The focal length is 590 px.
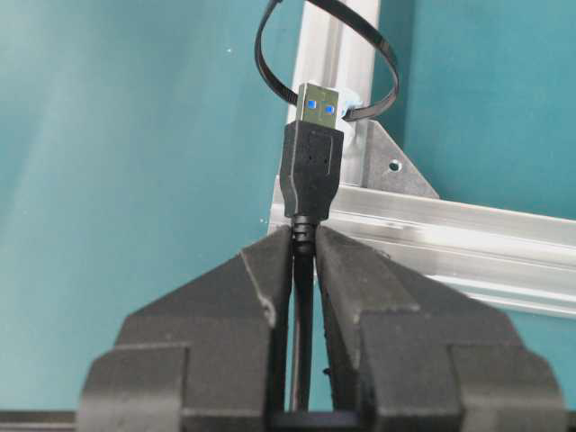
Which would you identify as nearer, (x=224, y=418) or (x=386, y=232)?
(x=224, y=418)

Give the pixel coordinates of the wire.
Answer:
(310, 172)

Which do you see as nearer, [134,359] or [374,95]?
[134,359]

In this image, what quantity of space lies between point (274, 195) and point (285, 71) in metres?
0.068

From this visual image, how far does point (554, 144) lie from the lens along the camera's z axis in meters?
0.248

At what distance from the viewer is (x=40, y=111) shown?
0.237m

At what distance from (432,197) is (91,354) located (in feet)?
0.441

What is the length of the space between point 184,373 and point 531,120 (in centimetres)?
22.5

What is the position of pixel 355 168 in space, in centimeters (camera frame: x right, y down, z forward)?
(2.6, -2.0, 21.1)

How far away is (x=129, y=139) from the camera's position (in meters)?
0.235

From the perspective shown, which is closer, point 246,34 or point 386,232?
point 386,232

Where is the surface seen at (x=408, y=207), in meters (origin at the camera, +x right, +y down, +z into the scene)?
(0.044, -0.006, 0.206)

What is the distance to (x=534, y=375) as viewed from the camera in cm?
6.9

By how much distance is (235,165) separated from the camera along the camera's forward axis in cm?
23.5

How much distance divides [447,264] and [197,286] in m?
0.127

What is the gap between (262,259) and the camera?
114mm

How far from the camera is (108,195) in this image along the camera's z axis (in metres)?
0.227

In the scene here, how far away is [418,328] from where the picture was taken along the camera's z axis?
7.8 centimetres
